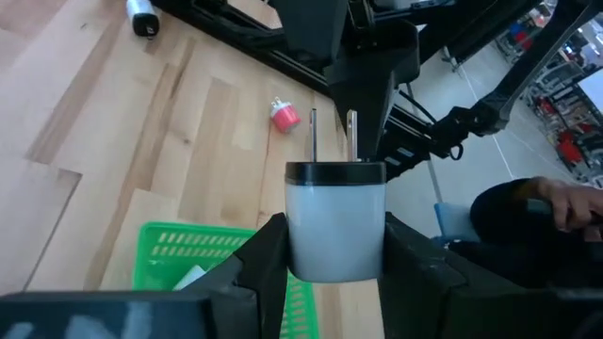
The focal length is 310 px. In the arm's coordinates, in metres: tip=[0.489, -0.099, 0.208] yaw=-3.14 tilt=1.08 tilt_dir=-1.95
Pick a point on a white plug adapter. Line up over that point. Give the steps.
White plug adapter: pixel (335, 223)
Where the gripper would land: (332, 225)
Gap right in the image ≈ -0.015 m
Gap up in the image ≈ -0.011 m
Image right, in the arm's axes = (cos(yaw), sin(yaw)) = (cos(-3.14), sin(-3.14)) = (-1.000, -0.002)
Image up, in the arm's axes = (-sin(yaw), cos(yaw)) = (0.002, -1.000)
Move = gap right · image right + gap up · image up = -0.015 · (-1.000, -0.002) + (-0.011) · (0.002, -1.000) = (0.015, 0.011) m
Target = tip + move = (0.489, -0.099) + (0.015, 0.011) = (0.504, -0.088) m
Length of the move = √(0.015² + 0.011²) = 0.019 m
Lined up to begin with (within 0.02 m)? 0.019 < 0.02, so yes
